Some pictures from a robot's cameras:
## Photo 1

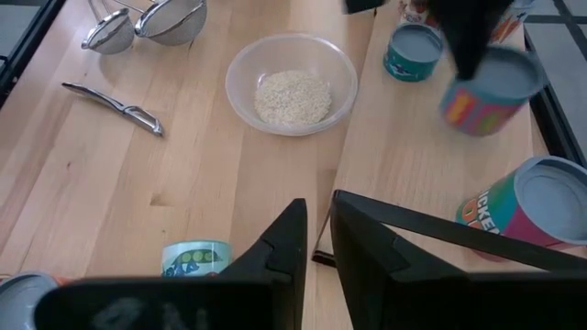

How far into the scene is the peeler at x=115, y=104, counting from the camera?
37.5 cm

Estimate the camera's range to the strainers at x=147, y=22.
42.1 cm

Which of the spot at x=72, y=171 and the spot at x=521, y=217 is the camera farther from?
The spot at x=72, y=171

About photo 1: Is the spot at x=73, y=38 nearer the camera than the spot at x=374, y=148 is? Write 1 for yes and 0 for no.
0

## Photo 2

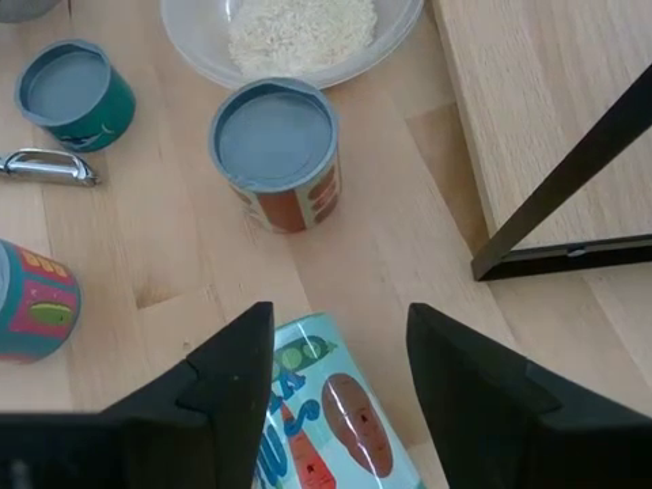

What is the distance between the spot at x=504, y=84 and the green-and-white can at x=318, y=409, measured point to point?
18.0 cm

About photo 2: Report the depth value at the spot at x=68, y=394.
23.5 cm

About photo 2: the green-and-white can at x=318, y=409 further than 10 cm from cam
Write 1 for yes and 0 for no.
1

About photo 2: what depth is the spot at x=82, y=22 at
31.8 cm

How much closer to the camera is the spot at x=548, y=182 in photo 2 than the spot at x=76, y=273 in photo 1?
15.8 cm

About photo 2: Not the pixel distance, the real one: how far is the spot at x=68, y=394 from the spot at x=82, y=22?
26.6 cm

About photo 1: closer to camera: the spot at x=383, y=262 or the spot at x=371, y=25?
The spot at x=383, y=262

